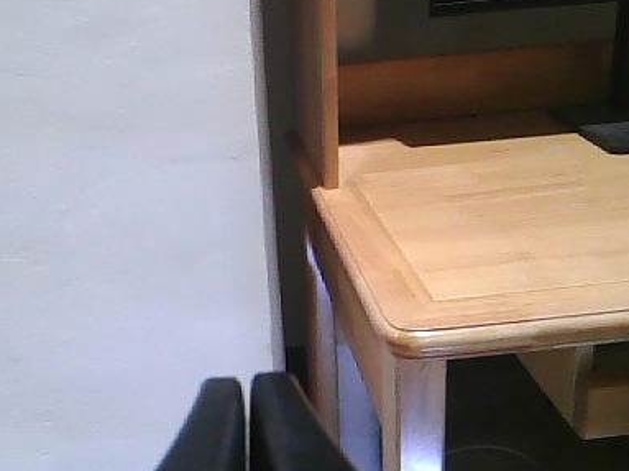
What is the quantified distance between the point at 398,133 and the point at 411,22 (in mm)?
158

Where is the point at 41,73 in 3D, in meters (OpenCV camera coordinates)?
(-0.254, -0.152, 0.743)

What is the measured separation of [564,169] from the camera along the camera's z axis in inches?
33.56

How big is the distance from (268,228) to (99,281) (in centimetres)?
18.4

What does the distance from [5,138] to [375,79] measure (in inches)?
18.37

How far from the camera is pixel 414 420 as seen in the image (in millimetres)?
613

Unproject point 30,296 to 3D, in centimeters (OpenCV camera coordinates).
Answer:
(-29.4, 6.3, 82.5)

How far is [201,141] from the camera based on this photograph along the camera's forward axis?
791mm

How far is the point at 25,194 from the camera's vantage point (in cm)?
78.3

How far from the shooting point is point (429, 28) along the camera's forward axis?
41.59 inches

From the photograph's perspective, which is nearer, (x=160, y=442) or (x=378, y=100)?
(x=160, y=442)

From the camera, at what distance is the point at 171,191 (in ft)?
2.642

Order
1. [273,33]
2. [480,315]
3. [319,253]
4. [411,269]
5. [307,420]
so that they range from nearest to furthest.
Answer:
[307,420] → [480,315] → [411,269] → [319,253] → [273,33]

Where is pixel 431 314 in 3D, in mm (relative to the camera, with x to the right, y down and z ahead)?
(82, 56, 586)

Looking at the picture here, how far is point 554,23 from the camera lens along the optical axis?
1.083 meters

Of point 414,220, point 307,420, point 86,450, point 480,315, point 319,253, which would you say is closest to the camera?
point 307,420

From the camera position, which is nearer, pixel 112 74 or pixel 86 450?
pixel 112 74

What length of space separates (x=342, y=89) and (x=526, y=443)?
889 mm

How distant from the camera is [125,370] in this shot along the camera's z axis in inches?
34.45

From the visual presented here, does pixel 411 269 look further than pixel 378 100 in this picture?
No

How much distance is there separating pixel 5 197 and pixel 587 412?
0.552 meters

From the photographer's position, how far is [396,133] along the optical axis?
99.9cm

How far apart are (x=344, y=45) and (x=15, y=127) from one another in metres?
0.448
